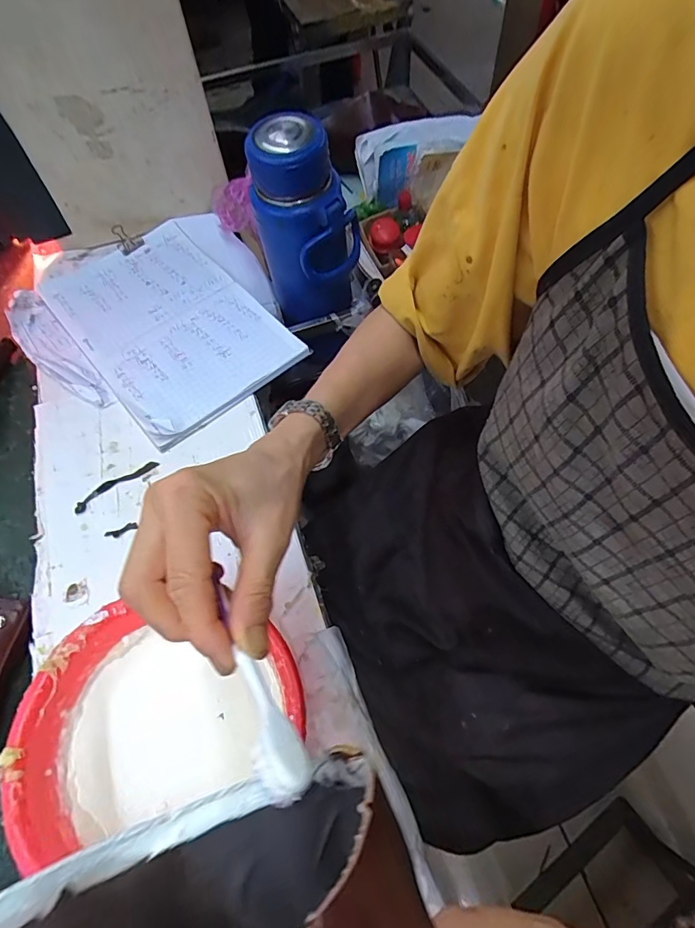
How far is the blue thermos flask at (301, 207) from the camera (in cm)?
53.6
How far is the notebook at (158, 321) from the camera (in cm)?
58.9
